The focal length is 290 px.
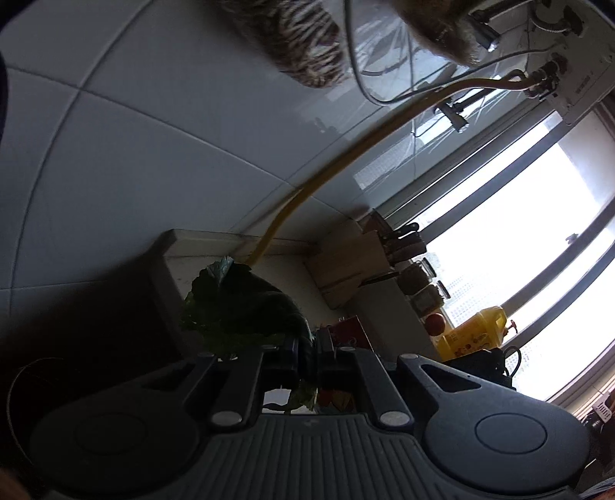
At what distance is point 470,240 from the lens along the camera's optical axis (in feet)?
2.843

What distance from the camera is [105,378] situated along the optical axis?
46.2 centimetres

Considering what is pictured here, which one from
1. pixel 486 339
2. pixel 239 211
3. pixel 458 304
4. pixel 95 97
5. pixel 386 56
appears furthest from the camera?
pixel 458 304

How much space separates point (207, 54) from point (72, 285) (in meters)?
0.301

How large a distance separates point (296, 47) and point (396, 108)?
0.306m

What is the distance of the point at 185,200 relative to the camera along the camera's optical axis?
300 mm

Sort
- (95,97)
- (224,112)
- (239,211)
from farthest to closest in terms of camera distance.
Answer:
(239,211), (224,112), (95,97)

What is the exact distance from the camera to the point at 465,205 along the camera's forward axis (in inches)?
33.14

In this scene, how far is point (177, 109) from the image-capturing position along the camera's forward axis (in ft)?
0.604

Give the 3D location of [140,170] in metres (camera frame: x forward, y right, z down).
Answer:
(0.214, -0.152, -0.082)

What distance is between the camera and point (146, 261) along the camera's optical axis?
1.140ft

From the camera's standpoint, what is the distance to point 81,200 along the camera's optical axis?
18.6 centimetres

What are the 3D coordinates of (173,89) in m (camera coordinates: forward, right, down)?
(0.165, -0.100, -0.128)

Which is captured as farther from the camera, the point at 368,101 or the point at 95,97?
the point at 368,101

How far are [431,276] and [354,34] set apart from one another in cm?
76.4

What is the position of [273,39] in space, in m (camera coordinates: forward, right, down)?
(0.140, -0.023, -0.143)

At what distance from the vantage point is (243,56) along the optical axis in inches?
6.88

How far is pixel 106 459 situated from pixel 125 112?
0.210m

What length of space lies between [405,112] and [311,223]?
0.355 m

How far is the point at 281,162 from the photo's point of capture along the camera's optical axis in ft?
1.180

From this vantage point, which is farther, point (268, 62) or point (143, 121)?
point (268, 62)

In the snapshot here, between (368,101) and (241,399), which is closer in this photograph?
(241,399)

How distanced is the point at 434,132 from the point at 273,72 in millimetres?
532
